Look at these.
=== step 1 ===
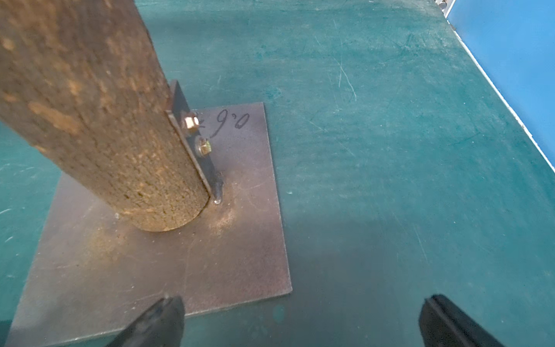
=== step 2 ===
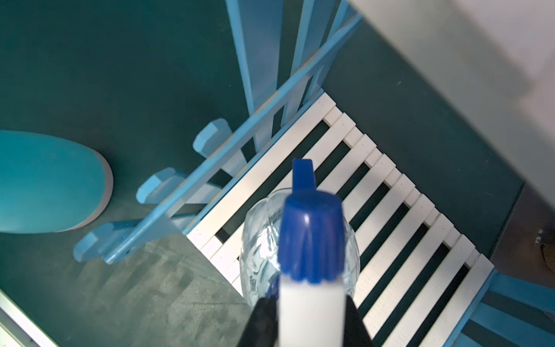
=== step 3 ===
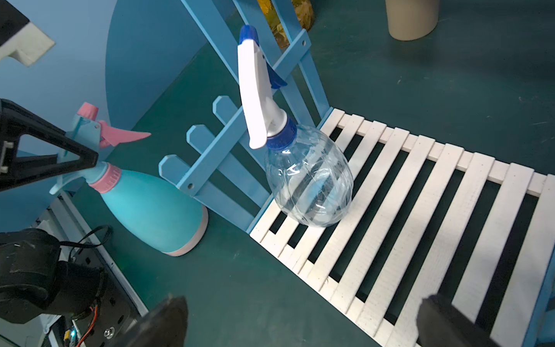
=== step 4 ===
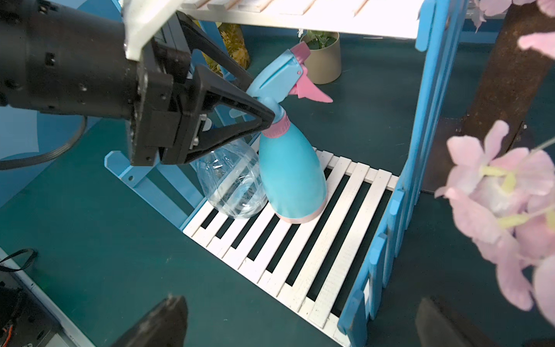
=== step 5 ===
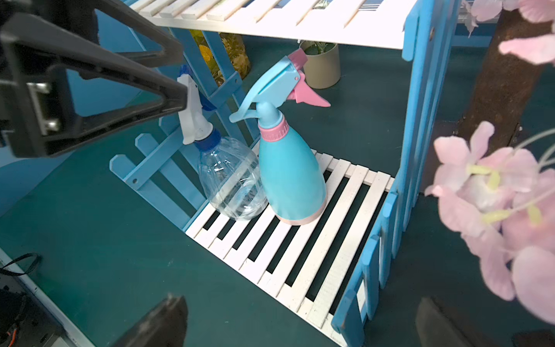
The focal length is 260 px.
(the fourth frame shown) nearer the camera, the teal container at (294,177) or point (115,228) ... the teal container at (294,177)
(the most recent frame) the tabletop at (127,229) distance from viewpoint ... 0.48m
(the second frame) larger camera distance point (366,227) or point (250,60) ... point (366,227)
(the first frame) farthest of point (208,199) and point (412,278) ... point (208,199)
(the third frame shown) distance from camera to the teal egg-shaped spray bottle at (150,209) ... 0.34m
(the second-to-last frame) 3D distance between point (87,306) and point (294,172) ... 0.36m
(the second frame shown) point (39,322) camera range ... 0.27m
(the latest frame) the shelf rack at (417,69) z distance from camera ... 0.13m
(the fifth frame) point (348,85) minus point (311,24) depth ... 0.41m
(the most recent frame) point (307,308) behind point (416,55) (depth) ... 0.19m
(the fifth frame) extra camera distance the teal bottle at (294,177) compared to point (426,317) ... 0.22m
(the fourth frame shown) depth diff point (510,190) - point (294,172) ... -0.21m
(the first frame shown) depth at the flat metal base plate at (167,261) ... 0.17m
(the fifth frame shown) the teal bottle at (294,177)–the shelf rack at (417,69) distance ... 0.20m
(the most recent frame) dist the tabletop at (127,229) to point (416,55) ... 0.51m
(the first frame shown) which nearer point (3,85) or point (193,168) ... point (3,85)
